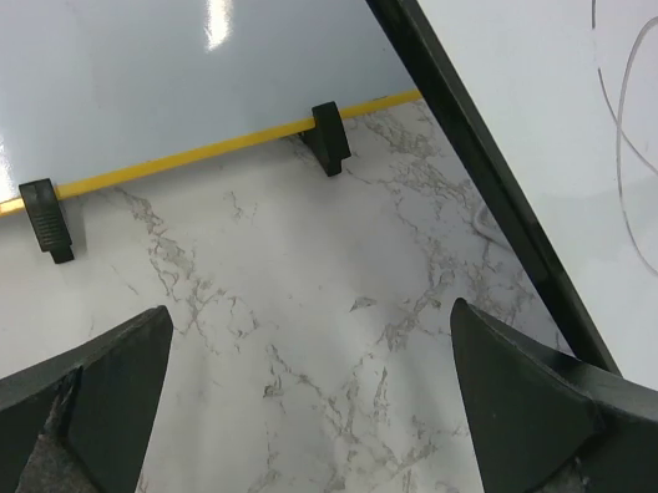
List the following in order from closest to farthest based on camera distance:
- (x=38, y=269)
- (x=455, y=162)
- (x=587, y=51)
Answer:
(x=587, y=51), (x=38, y=269), (x=455, y=162)

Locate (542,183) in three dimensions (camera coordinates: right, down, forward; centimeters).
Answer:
(4.4, -1.3, 10.2)

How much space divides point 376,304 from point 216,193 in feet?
0.345

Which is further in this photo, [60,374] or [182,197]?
[182,197]

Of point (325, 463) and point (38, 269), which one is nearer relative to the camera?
point (325, 463)

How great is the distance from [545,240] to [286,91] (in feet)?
0.636

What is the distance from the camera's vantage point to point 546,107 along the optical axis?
10.7 centimetres

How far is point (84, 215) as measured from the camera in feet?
0.804

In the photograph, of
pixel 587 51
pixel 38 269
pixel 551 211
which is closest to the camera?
pixel 551 211

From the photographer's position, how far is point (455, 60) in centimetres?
8.7

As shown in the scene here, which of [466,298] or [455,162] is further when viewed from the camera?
[455,162]

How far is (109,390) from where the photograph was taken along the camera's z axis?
0.337ft

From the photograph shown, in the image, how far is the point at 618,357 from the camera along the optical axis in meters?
0.116

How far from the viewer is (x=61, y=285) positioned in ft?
0.732

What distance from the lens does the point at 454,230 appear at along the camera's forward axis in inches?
10.84

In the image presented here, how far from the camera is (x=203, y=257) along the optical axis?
0.243 meters

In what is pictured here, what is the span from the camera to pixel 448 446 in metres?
0.210

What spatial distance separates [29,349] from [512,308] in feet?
0.756

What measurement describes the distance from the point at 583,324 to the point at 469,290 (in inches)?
5.84

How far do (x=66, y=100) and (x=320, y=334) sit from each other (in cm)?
16.1

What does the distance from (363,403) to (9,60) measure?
22.1cm

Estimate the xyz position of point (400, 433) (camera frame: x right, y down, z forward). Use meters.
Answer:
(0.031, 0.081, 0.210)

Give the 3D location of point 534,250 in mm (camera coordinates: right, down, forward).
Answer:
(41, 1, 99)
